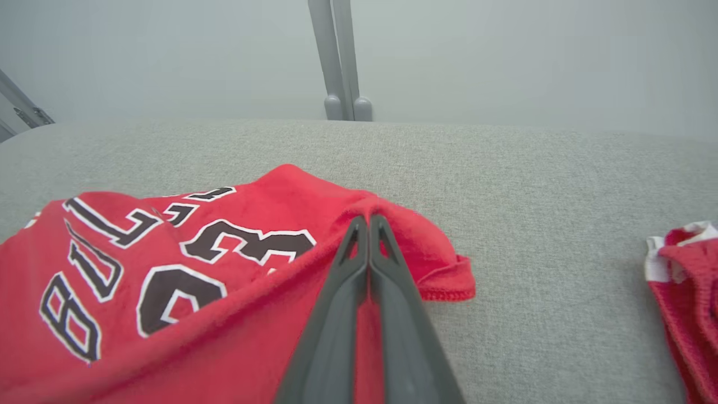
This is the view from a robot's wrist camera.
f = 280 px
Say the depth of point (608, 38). 42.4cm
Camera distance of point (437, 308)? 17.1cm
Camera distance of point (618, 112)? 51.0cm
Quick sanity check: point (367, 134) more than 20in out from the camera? nope
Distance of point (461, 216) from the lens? 21.6cm
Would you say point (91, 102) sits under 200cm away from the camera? yep
